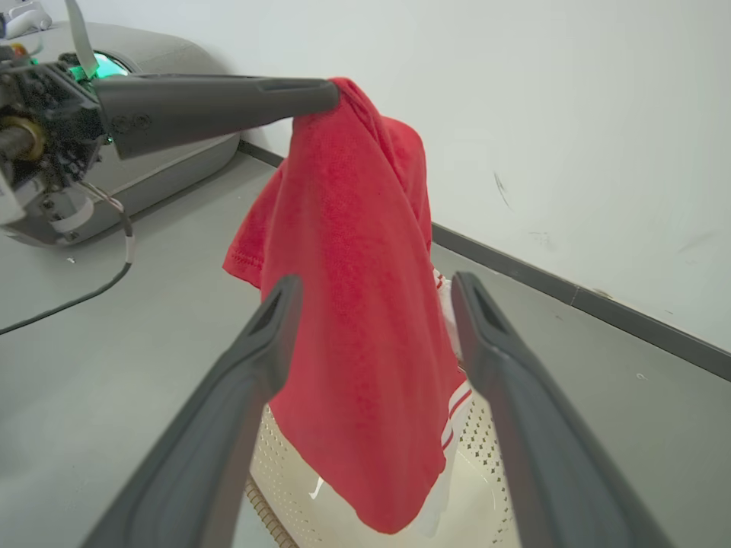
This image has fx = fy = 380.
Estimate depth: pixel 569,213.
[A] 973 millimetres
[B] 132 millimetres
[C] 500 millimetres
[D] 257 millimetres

C

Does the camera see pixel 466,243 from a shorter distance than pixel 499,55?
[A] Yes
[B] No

B

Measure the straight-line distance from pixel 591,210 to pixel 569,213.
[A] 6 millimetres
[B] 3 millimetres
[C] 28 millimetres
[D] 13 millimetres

C

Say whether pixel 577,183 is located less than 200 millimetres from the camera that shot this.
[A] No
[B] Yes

A

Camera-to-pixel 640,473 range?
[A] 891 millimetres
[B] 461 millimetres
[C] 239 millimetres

B

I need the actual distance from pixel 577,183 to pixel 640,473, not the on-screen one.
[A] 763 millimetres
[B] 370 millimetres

B

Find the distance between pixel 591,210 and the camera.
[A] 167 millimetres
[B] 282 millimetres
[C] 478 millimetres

C

